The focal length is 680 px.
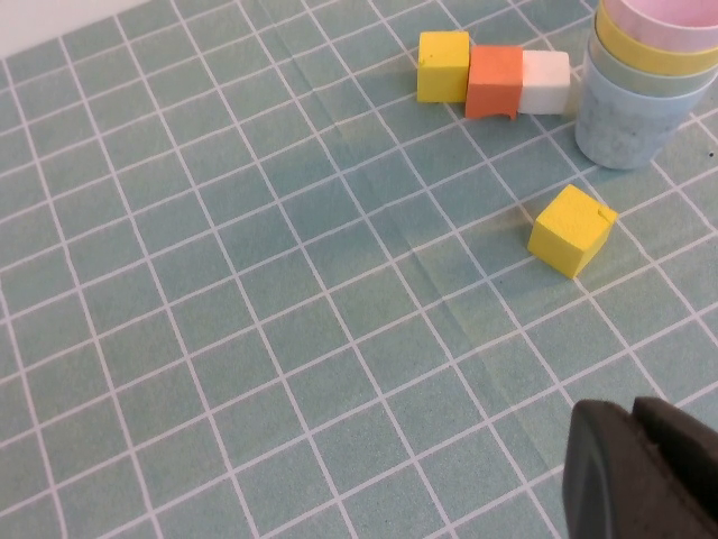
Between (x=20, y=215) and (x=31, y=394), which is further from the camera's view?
(x=20, y=215)

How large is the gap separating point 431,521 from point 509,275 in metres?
0.16

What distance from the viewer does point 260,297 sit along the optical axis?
44.4 centimetres

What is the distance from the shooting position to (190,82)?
544 millimetres

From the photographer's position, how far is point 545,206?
0.46m

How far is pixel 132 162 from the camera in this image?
20.01 inches

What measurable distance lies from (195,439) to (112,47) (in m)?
0.35

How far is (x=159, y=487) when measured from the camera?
1.273ft

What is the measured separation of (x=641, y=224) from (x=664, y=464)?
38.8 cm

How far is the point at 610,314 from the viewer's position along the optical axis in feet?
1.38

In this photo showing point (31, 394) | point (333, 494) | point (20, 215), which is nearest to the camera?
point (333, 494)

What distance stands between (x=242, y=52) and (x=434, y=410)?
334 millimetres

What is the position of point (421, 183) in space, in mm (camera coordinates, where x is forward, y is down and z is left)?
(476, -67, -42)

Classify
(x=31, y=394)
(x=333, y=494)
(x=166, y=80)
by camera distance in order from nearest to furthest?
(x=333, y=494), (x=31, y=394), (x=166, y=80)

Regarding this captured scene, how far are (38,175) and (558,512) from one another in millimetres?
422

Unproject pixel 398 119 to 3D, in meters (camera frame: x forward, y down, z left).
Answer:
(0.505, -0.118, -0.028)

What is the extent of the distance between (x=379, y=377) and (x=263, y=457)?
8.2 centimetres

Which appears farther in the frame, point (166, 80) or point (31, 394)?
point (166, 80)

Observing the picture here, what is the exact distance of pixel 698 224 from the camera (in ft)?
1.47

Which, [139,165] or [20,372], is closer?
[20,372]

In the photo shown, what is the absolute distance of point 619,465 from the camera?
0.299 ft

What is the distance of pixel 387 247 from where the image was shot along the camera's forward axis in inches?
17.88

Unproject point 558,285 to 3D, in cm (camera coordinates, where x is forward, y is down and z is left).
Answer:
(43.2, 0.4, -12.4)
